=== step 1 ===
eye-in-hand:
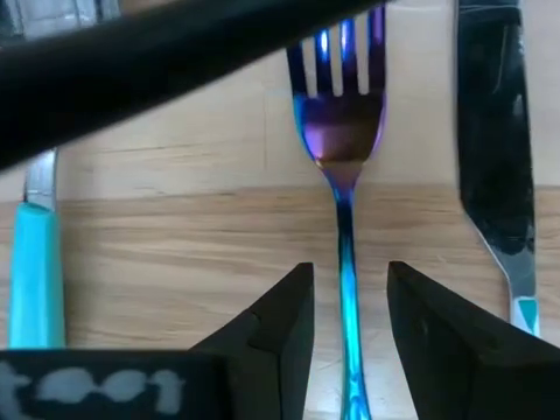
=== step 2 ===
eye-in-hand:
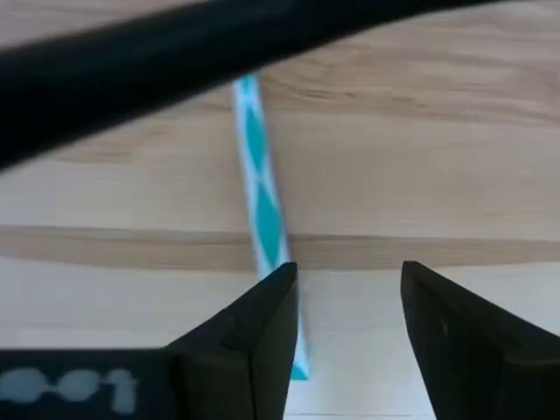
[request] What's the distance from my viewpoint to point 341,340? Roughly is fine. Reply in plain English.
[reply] It's roughly 164 mm from the lens.
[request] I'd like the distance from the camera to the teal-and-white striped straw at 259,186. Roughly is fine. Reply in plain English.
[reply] I'd estimate 137 mm.
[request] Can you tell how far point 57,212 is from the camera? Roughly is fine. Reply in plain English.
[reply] About 146 mm from the camera.
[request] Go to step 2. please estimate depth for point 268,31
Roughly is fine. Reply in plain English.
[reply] It's 120 mm away.
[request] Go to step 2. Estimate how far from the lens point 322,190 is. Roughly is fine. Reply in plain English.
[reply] I'd estimate 139 mm.
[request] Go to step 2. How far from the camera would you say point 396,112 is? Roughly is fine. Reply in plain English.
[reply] 128 mm or so.
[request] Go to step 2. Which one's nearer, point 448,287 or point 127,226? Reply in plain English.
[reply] Should be point 448,287.
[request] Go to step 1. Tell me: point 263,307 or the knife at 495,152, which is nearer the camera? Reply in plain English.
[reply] It looks like point 263,307 is nearer.
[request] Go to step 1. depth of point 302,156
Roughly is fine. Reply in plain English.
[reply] Its depth is about 111 mm.
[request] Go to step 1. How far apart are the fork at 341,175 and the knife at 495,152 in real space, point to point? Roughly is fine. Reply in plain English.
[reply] Looks like 43 mm.
